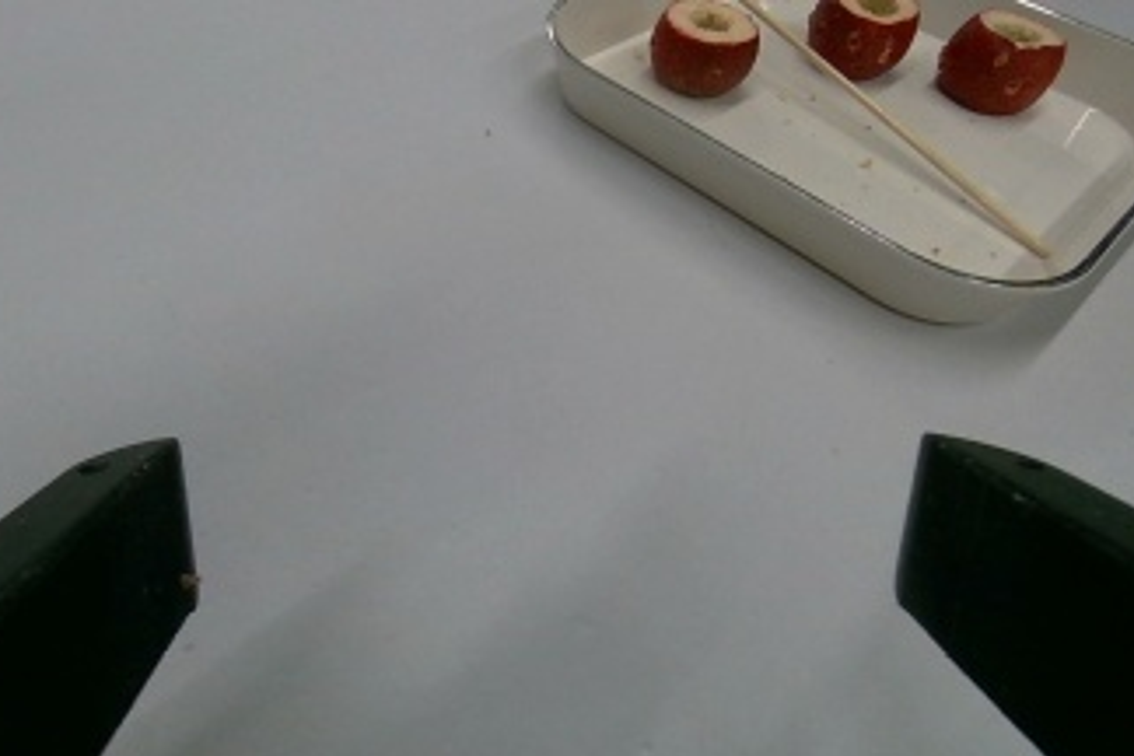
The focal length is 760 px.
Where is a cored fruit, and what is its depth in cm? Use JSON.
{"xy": [1002, 54], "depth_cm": 21.5}
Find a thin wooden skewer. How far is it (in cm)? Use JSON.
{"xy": [911, 138], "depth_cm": 21.4}
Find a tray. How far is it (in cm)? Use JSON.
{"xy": [1107, 148], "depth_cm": 22.2}
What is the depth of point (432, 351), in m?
0.159
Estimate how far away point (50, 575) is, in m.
0.065
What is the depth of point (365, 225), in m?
0.182
